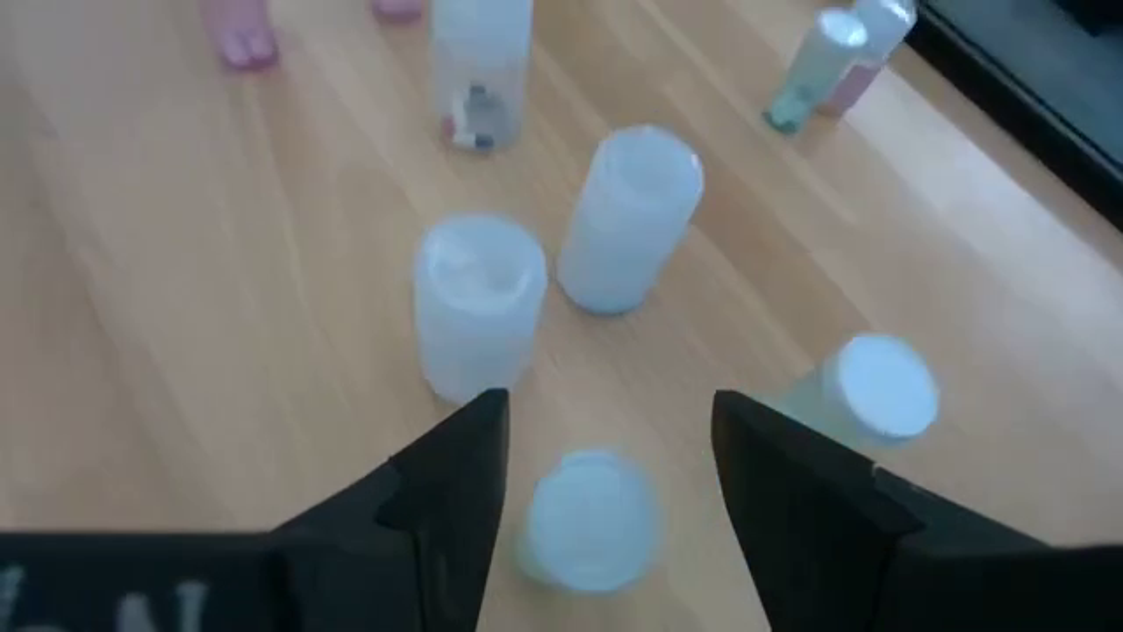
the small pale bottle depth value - 5 inches
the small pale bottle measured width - 1 inch
